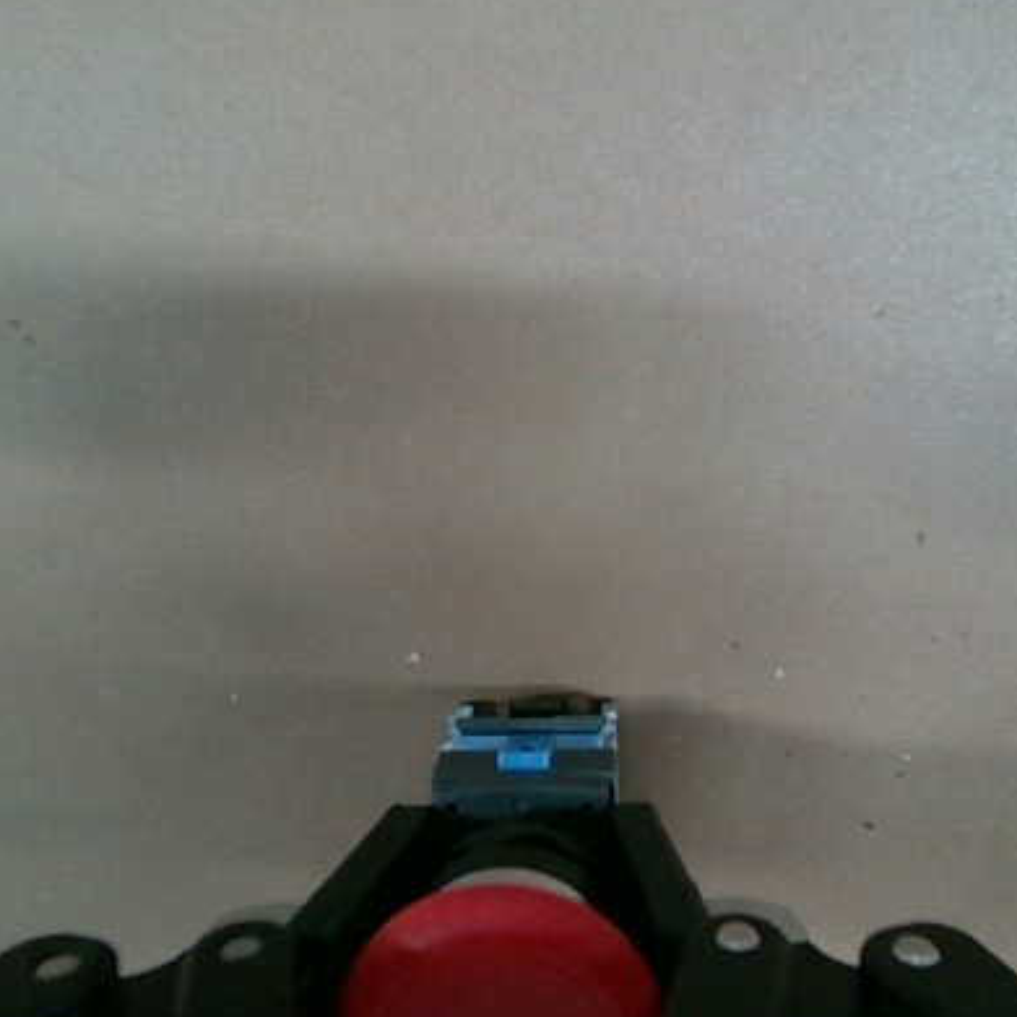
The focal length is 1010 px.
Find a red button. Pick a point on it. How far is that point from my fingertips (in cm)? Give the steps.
Where the fingertips would meet: at (522, 857), depth ≈ 16.4 cm
Red button: at (487, 987), depth ≈ 11.8 cm
Forward = object depth − fingertip depth = 11.8 − 16.4 = -4.6 cm
Right of the fingertips ≈ -0.1 cm
Down from the fingertips ≈ -0.2 cm
Straight-line distance = √(forward² + right² + down²) = √((-4.6)² + (-0.1)² + (-0.2)²) = 4.6 cm
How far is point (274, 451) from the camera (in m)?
0.181
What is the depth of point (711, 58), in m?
0.166
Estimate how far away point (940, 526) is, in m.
0.181
